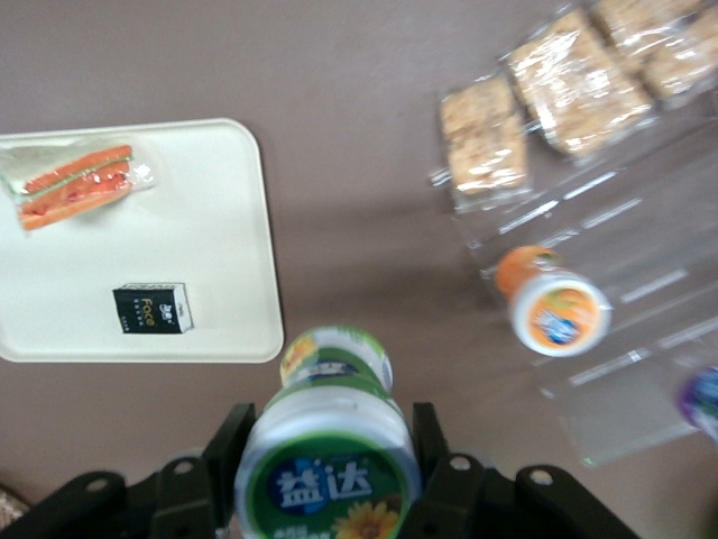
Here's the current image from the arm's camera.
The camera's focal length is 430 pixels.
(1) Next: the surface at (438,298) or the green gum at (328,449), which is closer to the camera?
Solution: green gum at (328,449)
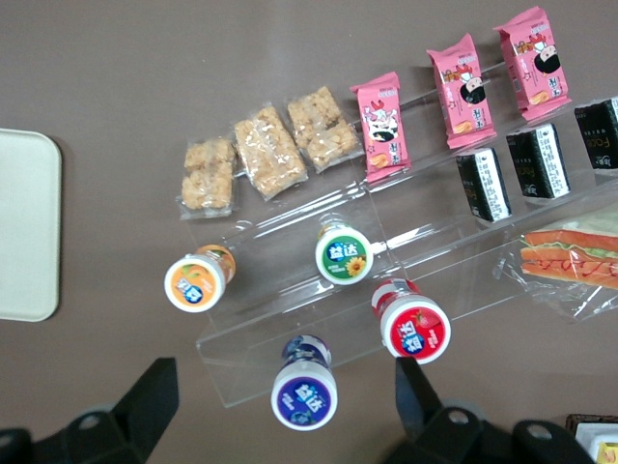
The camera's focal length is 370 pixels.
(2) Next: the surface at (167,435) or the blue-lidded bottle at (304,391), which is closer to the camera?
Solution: blue-lidded bottle at (304,391)
